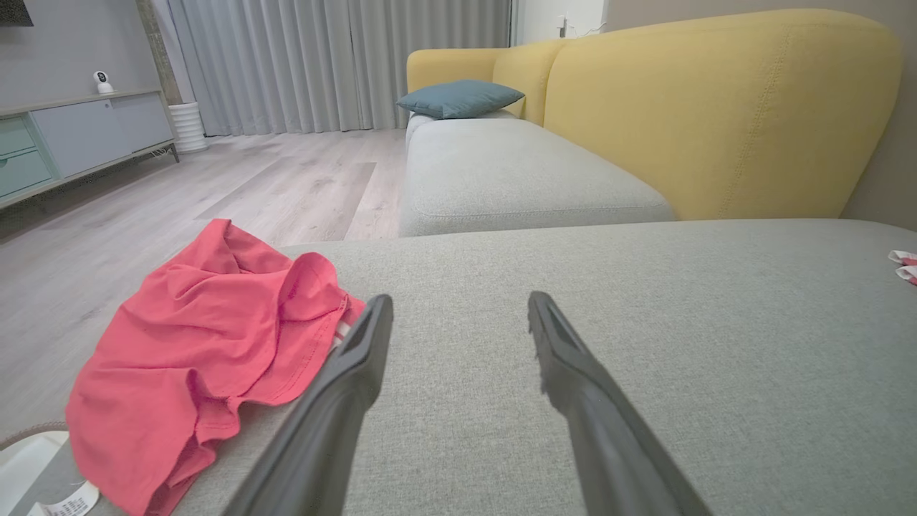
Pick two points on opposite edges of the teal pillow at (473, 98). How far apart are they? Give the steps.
Physical size ≈ 64.7 cm
Edges: (397, 102), (523, 96)
Size in the image = √((523 − 397)² + (102 − 96)²) = 126 px
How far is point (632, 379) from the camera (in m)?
0.25
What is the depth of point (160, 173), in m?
2.25
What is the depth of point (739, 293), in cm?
33.3
